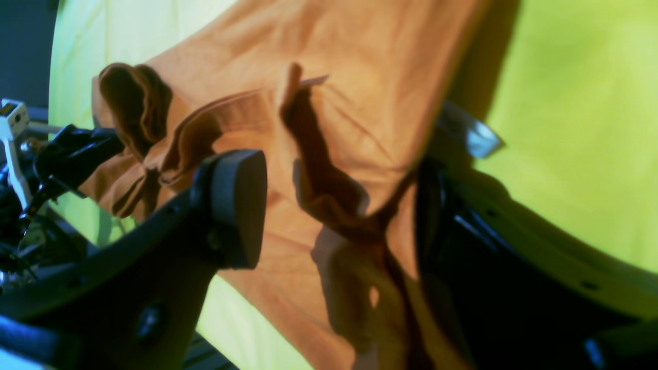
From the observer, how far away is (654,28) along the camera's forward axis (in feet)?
0.236
